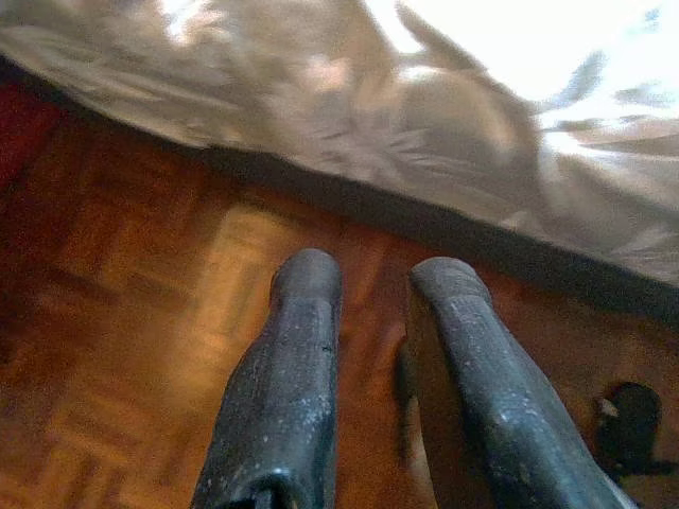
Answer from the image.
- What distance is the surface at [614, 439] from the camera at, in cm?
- Approximately 63.2 centimetres.
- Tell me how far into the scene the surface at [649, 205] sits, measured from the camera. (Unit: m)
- Approximately 0.311 metres.
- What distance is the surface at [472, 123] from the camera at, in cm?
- Approximately 30.0 centimetres.
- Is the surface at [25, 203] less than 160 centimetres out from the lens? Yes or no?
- Yes.
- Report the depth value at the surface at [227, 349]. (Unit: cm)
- Approximately 72.5 centimetres.
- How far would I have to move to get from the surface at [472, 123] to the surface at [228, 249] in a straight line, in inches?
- Approximately 21.3 inches.
